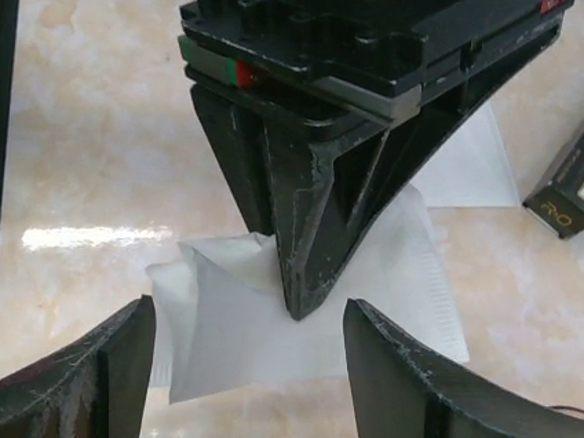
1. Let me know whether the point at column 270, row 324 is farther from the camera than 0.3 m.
Nope
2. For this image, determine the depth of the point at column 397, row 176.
Roughly 0.173 m
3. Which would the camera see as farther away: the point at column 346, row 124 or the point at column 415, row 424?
The point at column 346, row 124
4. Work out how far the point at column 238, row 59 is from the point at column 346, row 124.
Roughly 0.031 m
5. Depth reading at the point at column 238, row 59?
Roughly 0.130 m
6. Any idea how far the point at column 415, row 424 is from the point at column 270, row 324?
Roughly 0.096 m
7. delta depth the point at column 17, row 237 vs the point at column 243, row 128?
Roughly 0.198 m
